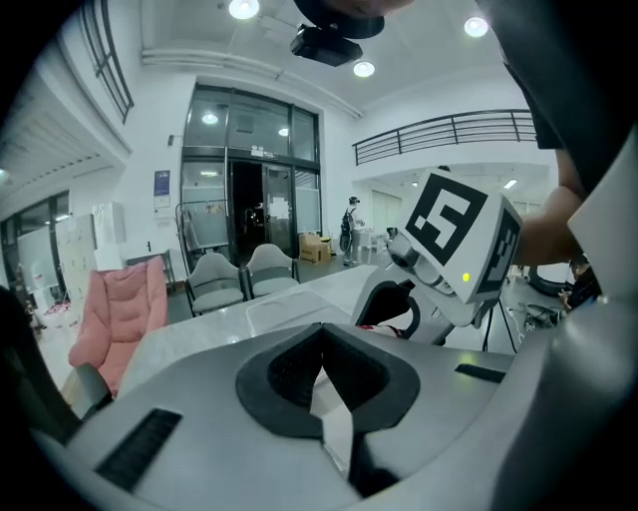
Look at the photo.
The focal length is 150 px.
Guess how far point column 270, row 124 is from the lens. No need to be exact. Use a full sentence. The distance from the camera to point column 270, row 124 comes out to 3.2 metres.
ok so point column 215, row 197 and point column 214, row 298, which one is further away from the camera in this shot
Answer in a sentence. Of point column 215, row 197 and point column 214, row 298, the one with the larger depth is point column 215, row 197.
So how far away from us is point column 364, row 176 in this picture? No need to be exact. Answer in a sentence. Measured from the camera, point column 364, row 176 is 4.6 metres away.
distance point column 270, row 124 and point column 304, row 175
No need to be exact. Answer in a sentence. From point column 270, row 124 to point column 304, row 175 it is 1.7 metres.
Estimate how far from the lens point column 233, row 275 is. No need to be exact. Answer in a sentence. The z-distance from the camera to point column 233, row 275 is 1.4 metres.
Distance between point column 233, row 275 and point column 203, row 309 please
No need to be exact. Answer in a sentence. The real-world distance between point column 233, row 275 and point column 203, row 309 is approximately 0.5 metres.
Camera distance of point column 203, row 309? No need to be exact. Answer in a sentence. Point column 203, row 309 lies at roughly 1.0 metres from the camera.
